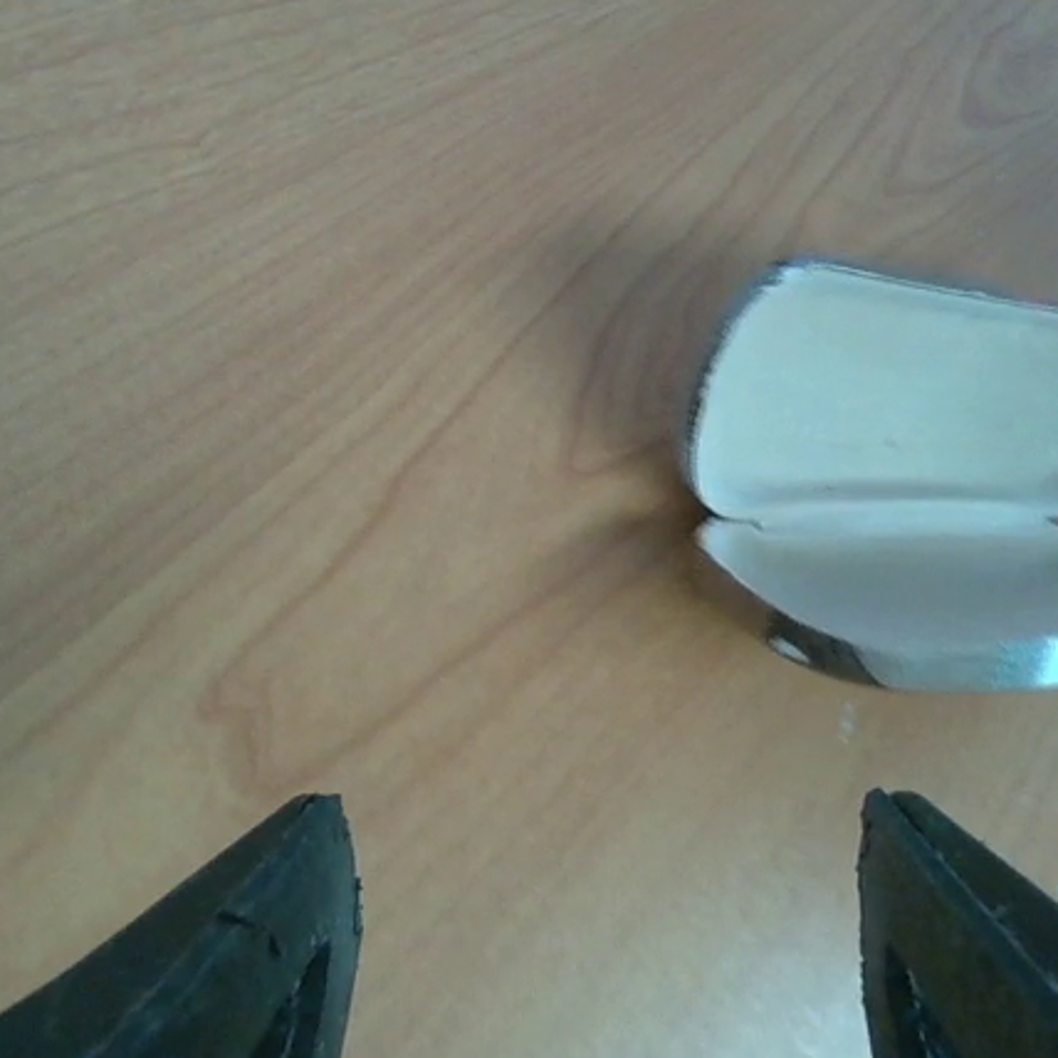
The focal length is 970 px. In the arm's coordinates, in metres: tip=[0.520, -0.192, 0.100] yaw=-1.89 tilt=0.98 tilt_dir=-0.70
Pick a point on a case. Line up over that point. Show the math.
Case: at (923, 411)
Going straight down, the gripper lands at: (362, 895)
Gap right in the picture ≈ 0.126 m
Gap up in the picture ≈ 0.119 m
Picture right, in the arm's axes = (cos(yaw), sin(yaw)) = (cos(-1.89), sin(-1.89)) = (-0.314, -0.949)
Picture up, in the arm's axes = (-sin(yaw), cos(yaw)) = (0.949, -0.314)
Move = gap right × picture right + gap up × picture up = 0.126 × (-0.314, -0.949) + 0.119 × (0.949, -0.314) = (0.073, -0.157) m
Goal = tip + move = (0.520, -0.192) + (0.073, -0.157) = (0.593, -0.349) m
Distance to move = √(0.073² + (-0.157)²) = 0.173 m
Lined up already (within 0.02 m)? 0.173 ≥ 0.02, so no
